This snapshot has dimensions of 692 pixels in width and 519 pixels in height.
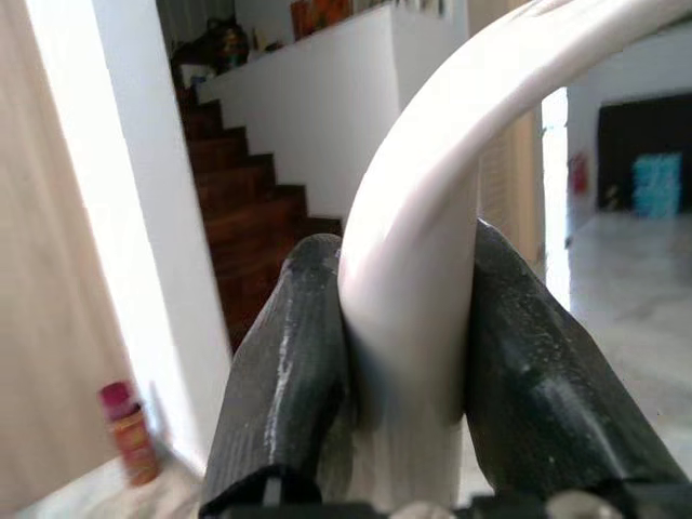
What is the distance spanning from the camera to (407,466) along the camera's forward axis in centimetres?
7.5

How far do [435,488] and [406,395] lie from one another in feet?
0.08

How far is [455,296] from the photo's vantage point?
6.2cm

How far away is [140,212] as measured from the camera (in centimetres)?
100.9

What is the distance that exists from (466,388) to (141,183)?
1.06 m

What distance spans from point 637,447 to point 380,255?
0.06 metres

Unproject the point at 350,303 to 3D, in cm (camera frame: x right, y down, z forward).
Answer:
(0.0, 0.7, 6.4)

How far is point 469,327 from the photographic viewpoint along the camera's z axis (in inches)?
2.66

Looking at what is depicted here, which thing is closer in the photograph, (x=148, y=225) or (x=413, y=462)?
(x=413, y=462)

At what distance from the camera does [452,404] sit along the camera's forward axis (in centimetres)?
7.1

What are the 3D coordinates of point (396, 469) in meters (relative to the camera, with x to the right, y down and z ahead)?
(0.008, 0.037, 0.075)

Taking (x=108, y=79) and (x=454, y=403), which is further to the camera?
(x=108, y=79)

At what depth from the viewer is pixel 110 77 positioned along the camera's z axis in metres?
0.93

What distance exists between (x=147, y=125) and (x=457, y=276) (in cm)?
107.6

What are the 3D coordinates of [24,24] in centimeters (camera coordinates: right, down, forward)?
(-82.9, -58.4, 111.7)

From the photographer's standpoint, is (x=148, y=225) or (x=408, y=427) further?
(x=148, y=225)

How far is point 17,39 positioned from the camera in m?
1.11

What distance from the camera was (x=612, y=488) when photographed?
75mm

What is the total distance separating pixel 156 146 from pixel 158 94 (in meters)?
0.12

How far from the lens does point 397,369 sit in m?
0.07

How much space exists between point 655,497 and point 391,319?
0.184 ft
